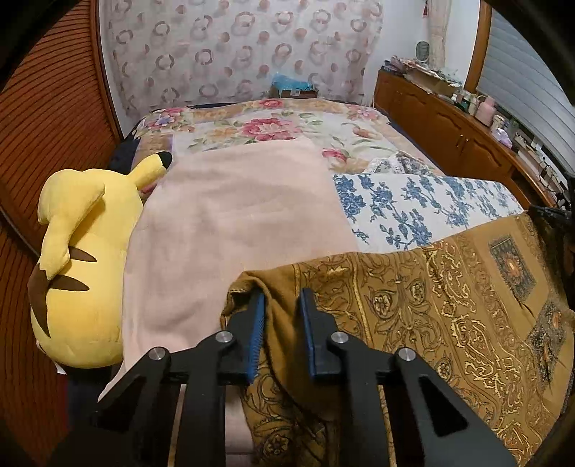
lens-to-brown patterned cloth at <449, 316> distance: 132 millimetres
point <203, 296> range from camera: 122 millimetres
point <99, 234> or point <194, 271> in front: Point <194, 271>
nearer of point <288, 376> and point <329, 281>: Point <288, 376>
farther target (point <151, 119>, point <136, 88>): Point <136, 88>
